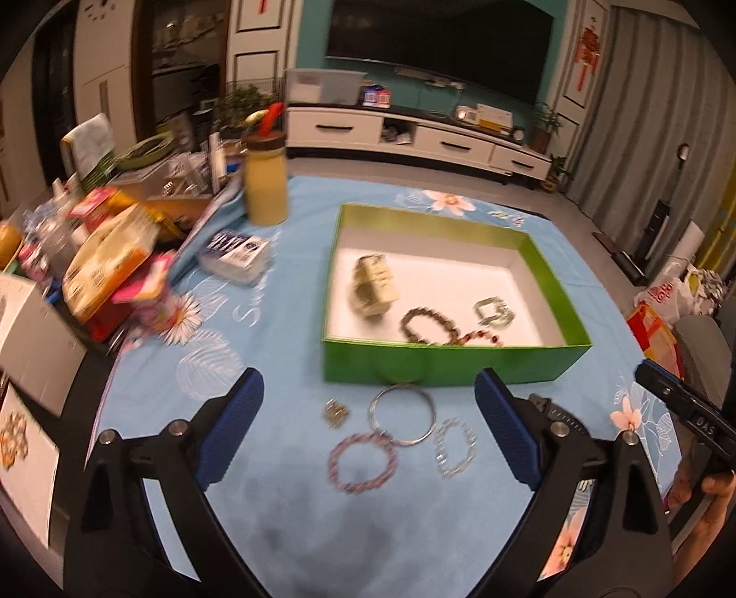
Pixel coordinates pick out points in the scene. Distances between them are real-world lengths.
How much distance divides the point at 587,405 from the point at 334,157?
1944 millimetres

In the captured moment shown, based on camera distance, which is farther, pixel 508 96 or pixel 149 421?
pixel 508 96

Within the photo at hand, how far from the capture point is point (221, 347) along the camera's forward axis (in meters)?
0.259

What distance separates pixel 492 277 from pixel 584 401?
0.226 m

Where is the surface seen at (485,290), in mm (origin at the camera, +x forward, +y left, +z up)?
(371, -163, 1)

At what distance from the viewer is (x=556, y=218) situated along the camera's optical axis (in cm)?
178.6

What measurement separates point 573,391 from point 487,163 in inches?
79.06

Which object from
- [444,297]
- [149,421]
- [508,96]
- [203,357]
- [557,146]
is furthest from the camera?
[557,146]

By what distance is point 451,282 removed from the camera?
0.374m

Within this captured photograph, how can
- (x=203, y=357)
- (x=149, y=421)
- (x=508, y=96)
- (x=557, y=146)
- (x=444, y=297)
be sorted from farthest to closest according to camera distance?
(x=557, y=146), (x=508, y=96), (x=444, y=297), (x=203, y=357), (x=149, y=421)

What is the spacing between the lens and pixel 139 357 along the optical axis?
0.745 feet

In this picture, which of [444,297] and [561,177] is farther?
[561,177]

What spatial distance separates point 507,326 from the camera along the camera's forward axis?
0.329 m

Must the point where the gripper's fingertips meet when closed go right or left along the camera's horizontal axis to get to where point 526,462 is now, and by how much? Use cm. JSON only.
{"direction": "right", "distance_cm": 4.6}

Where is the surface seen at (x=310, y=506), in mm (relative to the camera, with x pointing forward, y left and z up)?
(171, 45, -169)

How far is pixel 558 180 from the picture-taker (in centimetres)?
208.2

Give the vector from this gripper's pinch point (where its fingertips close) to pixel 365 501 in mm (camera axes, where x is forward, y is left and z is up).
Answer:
(50, 2, -133)

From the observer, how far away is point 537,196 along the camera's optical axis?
2024 millimetres

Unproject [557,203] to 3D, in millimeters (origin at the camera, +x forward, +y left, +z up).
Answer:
(2045, -1716, 801)

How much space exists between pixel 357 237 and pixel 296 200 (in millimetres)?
176

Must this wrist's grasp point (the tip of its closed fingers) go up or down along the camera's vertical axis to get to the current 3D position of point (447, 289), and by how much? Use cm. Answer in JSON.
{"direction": "up", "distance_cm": 3.8}

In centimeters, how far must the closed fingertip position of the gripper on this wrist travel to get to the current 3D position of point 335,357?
9.3

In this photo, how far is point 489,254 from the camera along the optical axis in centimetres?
39.6

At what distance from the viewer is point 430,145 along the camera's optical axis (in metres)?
1.717

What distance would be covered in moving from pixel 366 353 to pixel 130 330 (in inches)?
10.98

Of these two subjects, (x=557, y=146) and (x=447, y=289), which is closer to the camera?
(x=447, y=289)

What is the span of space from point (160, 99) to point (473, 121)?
2.953 m
